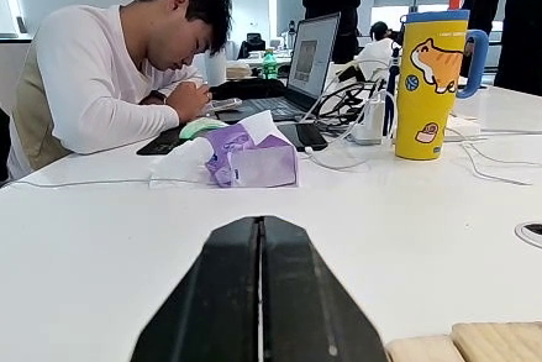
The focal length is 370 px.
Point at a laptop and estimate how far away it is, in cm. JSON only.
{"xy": [316, 32], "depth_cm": 101.3}
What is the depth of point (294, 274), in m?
0.070
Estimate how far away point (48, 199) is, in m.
0.495
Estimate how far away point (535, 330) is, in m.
0.197
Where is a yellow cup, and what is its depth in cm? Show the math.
Position in the image: (435, 40)
Edges: (431, 159), (449, 12)
Size in the image = √((449 - 431)² + (159 - 12)²) = 148 px
Real size ≈ 20.7 cm
Depth = focal length × real size / size in the image = 370 × 20.7 / 148 = 51.8 cm
